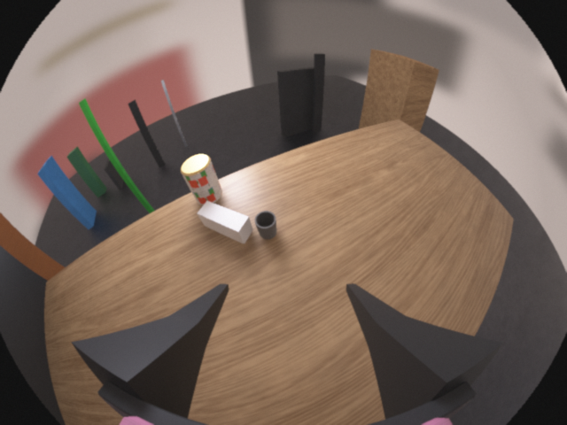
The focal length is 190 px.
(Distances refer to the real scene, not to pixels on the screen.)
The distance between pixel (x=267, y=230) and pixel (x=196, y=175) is 192 millimeters.
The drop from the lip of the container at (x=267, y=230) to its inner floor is 40 millimeters.
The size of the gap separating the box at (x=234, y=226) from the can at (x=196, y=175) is 29 millimeters.
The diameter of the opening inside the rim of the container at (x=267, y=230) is 35 millimeters.
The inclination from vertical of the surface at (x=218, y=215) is 90 degrees.
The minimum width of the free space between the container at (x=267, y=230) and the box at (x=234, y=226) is 12 millimeters.
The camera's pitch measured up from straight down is 37 degrees.
